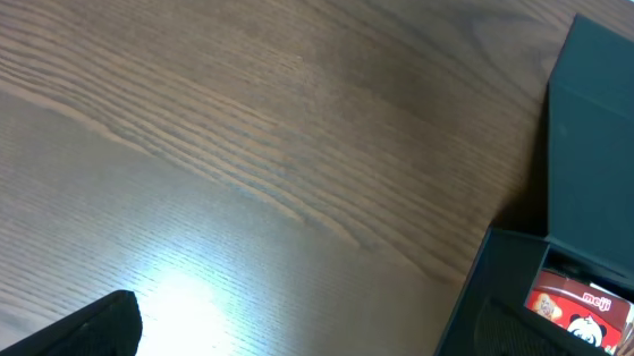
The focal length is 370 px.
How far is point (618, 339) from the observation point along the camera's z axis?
29.2 centimetres

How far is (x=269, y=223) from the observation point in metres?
0.356

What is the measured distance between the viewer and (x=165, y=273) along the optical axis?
1.133 ft

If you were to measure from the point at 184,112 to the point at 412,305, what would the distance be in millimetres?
294

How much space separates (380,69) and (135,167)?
0.255 metres

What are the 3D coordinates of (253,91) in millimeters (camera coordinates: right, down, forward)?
(-61, -84, 355)

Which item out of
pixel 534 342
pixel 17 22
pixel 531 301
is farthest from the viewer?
pixel 17 22

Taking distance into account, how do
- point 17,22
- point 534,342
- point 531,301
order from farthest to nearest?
point 17,22 → point 531,301 → point 534,342

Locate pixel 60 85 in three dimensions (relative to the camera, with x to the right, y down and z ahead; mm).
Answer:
(-240, -87, 335)

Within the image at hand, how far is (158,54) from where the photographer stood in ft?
1.131

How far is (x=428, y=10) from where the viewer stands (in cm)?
37.4

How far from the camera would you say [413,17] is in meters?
0.372

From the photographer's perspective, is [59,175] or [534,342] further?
[59,175]

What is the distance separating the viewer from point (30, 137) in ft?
1.089

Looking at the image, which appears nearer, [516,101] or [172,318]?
[172,318]

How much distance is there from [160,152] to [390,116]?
8.90 inches

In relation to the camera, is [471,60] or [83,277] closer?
[83,277]

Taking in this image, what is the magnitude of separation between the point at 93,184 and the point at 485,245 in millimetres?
388

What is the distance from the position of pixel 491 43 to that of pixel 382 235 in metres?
0.225

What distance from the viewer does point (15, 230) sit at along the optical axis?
33.0cm

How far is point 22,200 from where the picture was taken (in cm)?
33.1

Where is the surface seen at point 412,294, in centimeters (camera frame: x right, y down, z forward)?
(9.6, 11.7, 37.2)

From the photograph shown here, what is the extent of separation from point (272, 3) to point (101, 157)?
8.64 inches
